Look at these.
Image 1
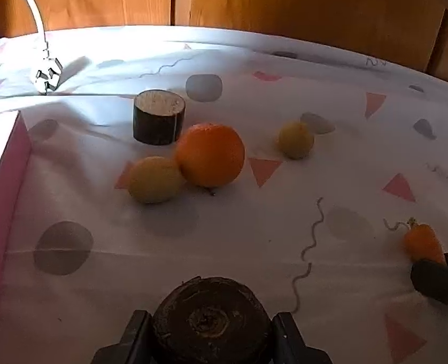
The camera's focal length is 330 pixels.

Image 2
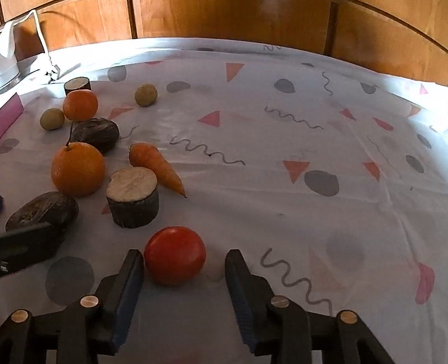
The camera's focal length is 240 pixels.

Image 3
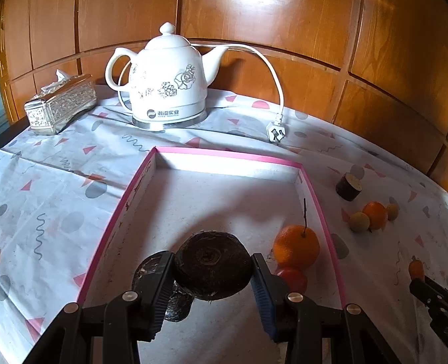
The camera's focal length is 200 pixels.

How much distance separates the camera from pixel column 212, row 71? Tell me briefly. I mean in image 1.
Close to 32.5 cm.
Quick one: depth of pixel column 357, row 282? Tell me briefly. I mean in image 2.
I'd estimate 12.1 cm.
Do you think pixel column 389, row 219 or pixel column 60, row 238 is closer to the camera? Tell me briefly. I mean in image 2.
The closer one is pixel column 60, row 238.
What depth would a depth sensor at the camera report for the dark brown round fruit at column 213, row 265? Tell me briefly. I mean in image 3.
It's about 9.8 cm away.
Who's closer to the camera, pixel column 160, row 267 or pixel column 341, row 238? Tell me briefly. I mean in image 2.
Pixel column 160, row 267 is closer to the camera.
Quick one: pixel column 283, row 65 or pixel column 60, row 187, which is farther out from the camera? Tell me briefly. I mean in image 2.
Pixel column 283, row 65, it's more distant.
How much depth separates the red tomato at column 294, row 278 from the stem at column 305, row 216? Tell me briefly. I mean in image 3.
The stem at column 305, row 216 is farther by 7.8 cm.
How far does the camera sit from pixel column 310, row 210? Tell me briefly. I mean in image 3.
It's roughly 20.1 cm from the lens.
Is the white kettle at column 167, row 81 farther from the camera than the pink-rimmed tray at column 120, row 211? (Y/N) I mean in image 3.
Y.
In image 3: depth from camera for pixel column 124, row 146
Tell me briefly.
28.1 cm from the camera.
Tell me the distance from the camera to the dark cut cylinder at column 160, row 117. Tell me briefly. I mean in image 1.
Estimated at 20.5 cm.
